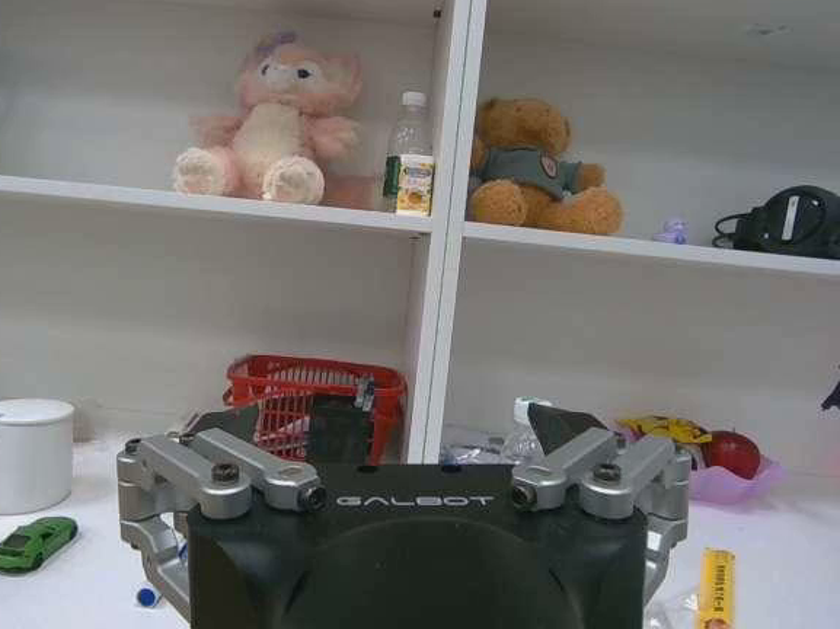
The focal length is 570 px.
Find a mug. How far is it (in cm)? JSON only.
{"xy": [21, 455], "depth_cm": 55.5}
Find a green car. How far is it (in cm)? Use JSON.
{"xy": [32, 542], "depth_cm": 47.9}
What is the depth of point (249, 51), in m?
0.903
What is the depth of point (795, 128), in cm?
92.3
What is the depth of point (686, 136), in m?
0.923
